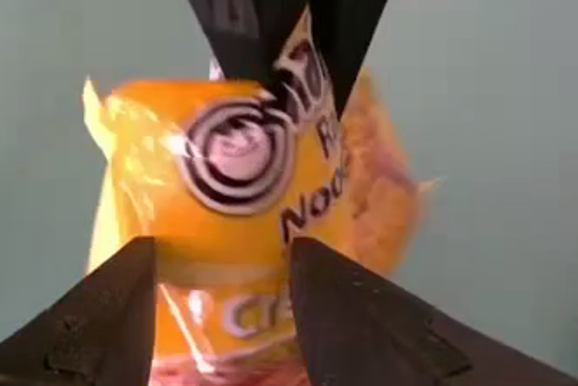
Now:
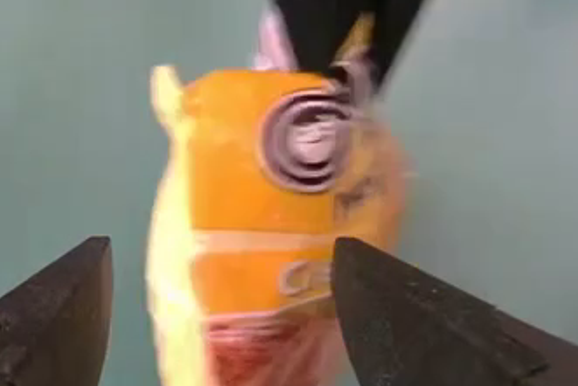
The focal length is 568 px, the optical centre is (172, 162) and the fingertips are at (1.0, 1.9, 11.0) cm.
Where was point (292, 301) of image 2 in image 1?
[248, 344]
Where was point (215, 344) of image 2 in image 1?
out of view
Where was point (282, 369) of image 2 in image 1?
out of view
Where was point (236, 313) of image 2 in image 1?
[183, 357]
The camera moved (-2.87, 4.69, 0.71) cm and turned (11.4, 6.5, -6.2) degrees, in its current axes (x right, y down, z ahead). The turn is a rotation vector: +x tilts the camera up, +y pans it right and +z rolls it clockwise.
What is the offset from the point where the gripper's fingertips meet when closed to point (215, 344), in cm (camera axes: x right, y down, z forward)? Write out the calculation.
Match in image 1: out of view, so can't triangulate
Depth by eye: about 12.4 cm
Right of the camera = (x - centre x) * depth / focal length = (215 - 172) * 12.4 / 568 = 0.9 cm
Down from the camera = (y - centre y) * depth / focal length = (344 - 162) * 12.4 / 568 = 4.0 cm
From the fingertips = (right, down, depth) - fingertips = (0.9, 4.0, 12.4) - (1.0, 1.9, 11.0) = (-0.1, 2.1, 1.4) cm
Would the fingertips close on that exact spot? no
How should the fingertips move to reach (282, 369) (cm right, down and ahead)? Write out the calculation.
Match in image 1: out of view, so can't triangulate
Depth by eye: about 12.6 cm
Right of the camera = (x - centre x) * depth / focal length = (282 - 172) * 12.6 / 568 = 2.4 cm
Down from the camera = (y - centre y) * depth / focal length = (369 - 162) * 12.6 / 568 = 4.6 cm
From the fingertips = (right, down, depth) - fingertips = (2.4, 4.6, 12.6) - (1.0, 1.9, 11.0) = (1.4, 2.7, 1.6) cm
Would the fingertips close on that exact spot? no
